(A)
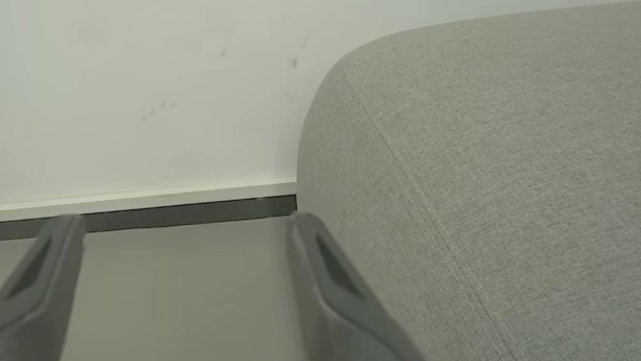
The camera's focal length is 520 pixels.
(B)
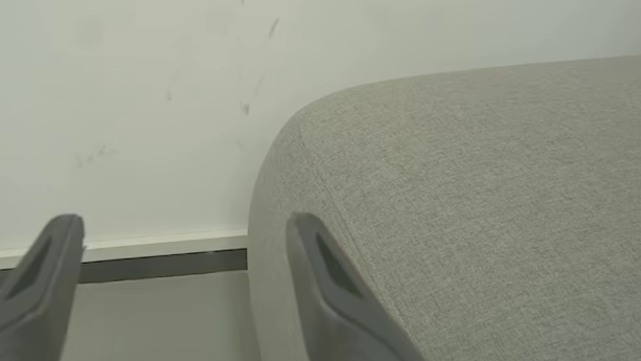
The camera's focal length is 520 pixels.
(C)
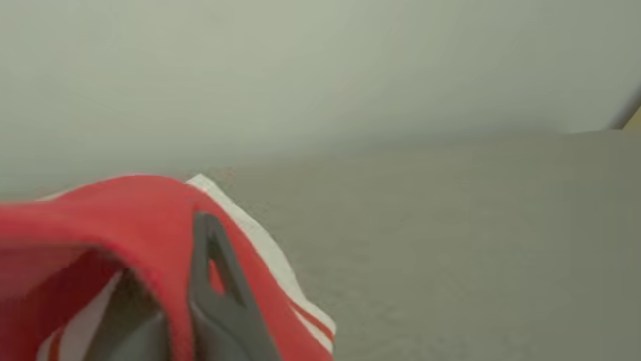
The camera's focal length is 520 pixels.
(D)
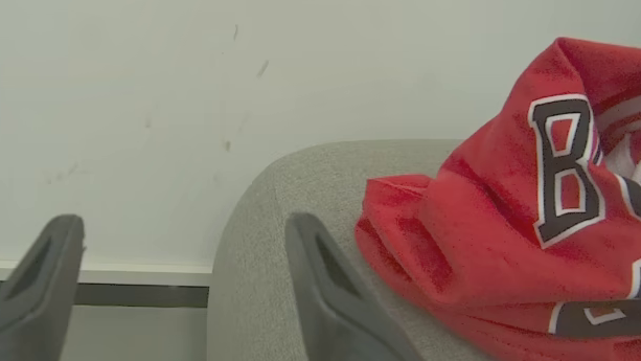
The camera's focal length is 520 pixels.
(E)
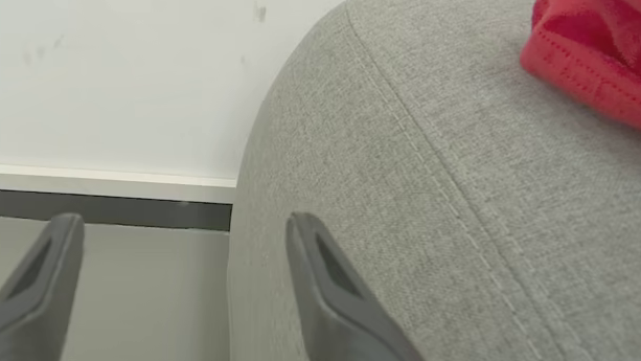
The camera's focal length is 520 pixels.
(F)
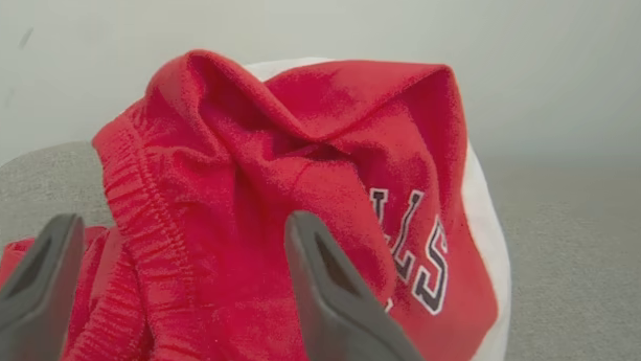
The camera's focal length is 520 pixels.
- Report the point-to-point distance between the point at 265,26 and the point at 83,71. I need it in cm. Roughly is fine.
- 18cm
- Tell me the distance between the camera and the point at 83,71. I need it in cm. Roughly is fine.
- 45cm
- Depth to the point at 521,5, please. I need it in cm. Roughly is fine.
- 55cm
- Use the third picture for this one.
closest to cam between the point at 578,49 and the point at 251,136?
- the point at 251,136
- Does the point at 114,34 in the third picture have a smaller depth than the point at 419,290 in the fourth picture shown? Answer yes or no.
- no
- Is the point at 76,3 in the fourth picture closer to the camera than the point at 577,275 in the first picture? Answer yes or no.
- no
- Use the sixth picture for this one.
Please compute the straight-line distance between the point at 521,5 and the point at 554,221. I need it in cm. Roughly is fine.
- 26cm
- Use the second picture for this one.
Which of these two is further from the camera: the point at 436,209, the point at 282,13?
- the point at 282,13
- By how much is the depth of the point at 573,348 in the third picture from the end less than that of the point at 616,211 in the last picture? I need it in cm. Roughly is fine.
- 20cm
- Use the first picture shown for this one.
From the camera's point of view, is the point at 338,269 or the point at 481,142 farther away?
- the point at 481,142
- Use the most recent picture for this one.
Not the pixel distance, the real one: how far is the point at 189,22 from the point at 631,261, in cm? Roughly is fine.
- 38cm
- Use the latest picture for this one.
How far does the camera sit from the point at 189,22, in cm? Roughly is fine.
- 46cm
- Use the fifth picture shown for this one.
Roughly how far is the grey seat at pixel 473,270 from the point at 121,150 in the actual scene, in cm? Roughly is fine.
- 42cm
